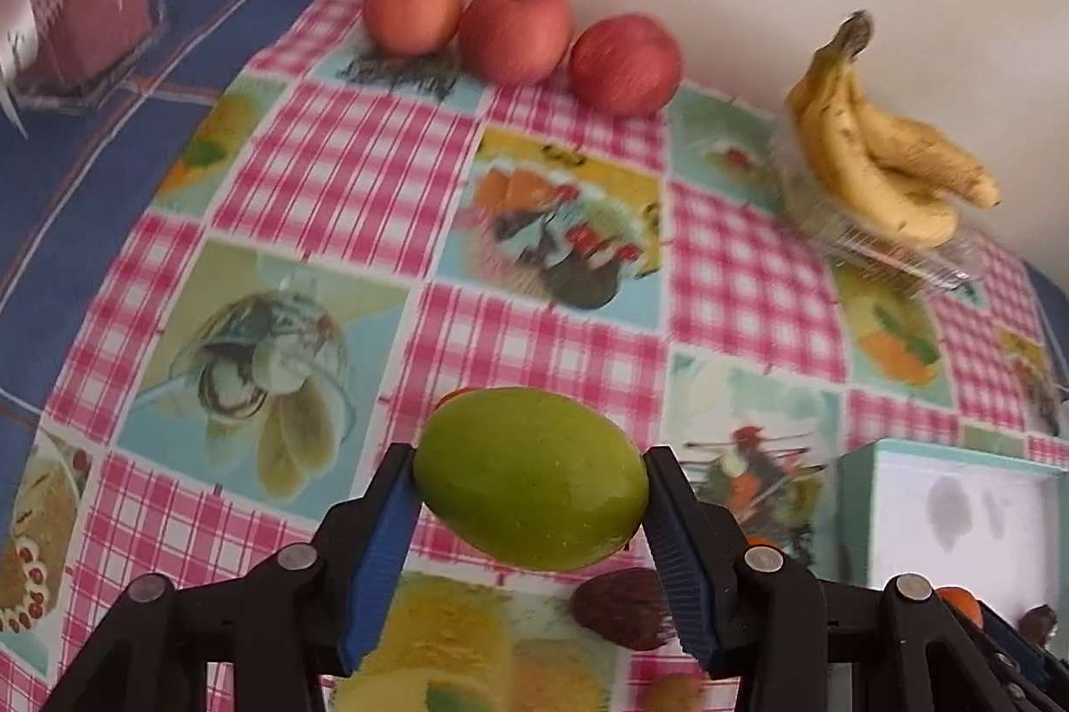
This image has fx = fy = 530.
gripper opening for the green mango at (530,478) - 4.6 centimeters
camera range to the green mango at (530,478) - 9.1 centimeters
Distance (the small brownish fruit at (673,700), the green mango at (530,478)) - 15.3 centimeters
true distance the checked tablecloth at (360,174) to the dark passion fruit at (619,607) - 24.3 centimeters
